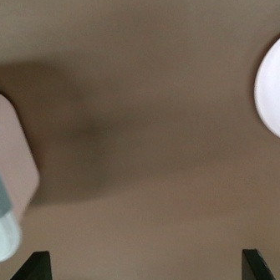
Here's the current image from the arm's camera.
Say which is more distant from the camera: pixel <83, 47> or pixel <252, 261>. -> Pixel <83, 47>
Say which is more distant from the camera: pixel <262, 65> or pixel <271, 198>. -> Pixel <271, 198>
How far away does pixel <239, 111> sit from the point where this was shot? -> ~471 mm
Pixel <22, 164> is how far from the camera? -> ~498 mm
How far off is pixel <175, 50> from whoever took this picture? -> ~445 mm
